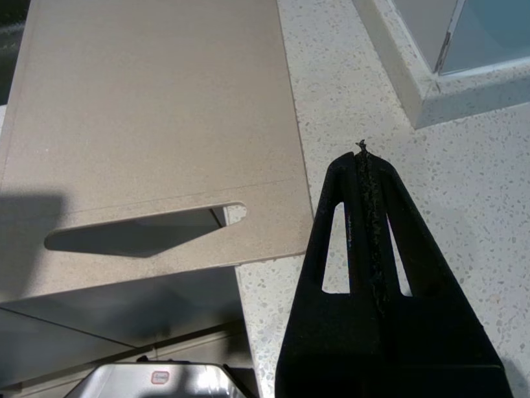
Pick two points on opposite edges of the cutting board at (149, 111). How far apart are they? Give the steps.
True size: about 24.4 cm
Opposite edges: (0, 136), (289, 89)
Apparent size = sqrt((289 - 0)^2 + (136 - 89)^2) = 293 px
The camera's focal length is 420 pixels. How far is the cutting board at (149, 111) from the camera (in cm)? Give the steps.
Distance from the camera = focal length * true size / apparent size = 420 * 24.4 / 293 = 35.0 cm
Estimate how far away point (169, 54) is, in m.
0.391
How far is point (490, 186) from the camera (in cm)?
32.8
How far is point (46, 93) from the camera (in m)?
0.370
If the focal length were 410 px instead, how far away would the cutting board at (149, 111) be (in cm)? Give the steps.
Distance from the camera = focal length * true size / apparent size = 410 * 24.4 / 293 = 34.1 cm
